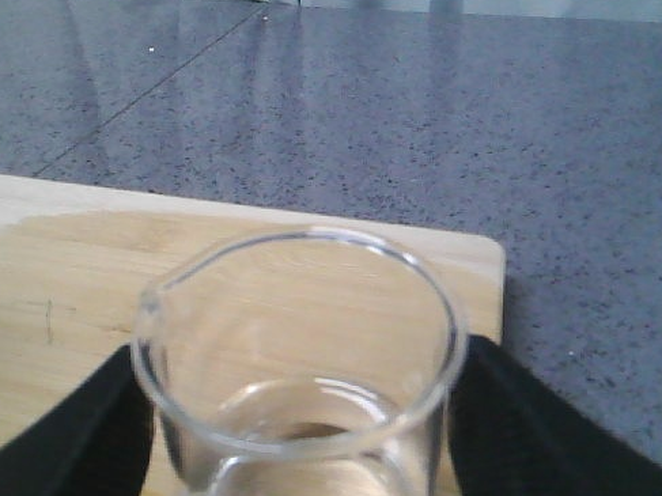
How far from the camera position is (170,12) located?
53.2cm

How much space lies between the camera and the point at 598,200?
27.9 centimetres

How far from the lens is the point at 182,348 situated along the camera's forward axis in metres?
0.108

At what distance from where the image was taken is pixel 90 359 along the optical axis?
0.583 ft

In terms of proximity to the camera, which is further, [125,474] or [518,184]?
[518,184]

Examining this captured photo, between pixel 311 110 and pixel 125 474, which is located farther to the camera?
pixel 311 110

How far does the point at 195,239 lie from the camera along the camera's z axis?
22.5 cm

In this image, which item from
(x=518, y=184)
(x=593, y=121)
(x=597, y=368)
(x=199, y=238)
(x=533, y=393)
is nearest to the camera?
(x=533, y=393)

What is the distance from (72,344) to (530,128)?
0.248 m

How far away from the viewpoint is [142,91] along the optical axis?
0.390m

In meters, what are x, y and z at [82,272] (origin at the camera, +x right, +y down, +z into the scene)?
(-0.079, 0.008, 0.210)

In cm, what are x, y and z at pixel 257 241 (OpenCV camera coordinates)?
(-1.3, -0.1, 11.3)

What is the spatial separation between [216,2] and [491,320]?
0.458 meters

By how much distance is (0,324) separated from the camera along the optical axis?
190mm

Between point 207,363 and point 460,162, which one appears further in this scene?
point 460,162

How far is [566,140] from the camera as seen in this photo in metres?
0.326

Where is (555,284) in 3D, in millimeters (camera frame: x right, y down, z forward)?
(77, 12, 233)

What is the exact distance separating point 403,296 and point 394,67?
30.5 centimetres

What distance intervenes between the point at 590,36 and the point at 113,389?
45.7cm

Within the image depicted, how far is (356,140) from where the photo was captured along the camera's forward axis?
331 millimetres

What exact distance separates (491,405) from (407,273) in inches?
2.34

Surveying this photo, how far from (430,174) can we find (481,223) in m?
0.045

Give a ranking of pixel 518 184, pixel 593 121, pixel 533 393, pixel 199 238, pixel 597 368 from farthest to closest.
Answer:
pixel 593 121 → pixel 518 184 → pixel 199 238 → pixel 597 368 → pixel 533 393
